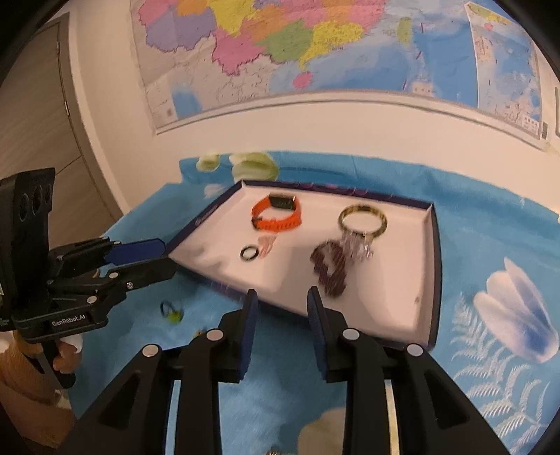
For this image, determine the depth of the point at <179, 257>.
26.0 cm
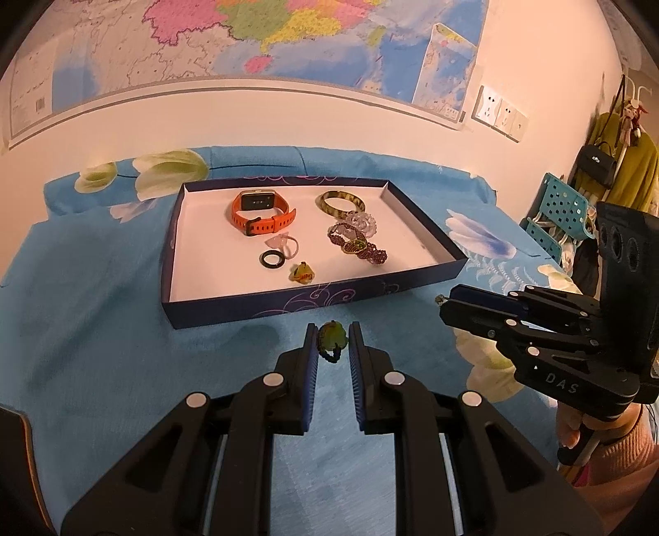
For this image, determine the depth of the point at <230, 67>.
25.2 cm
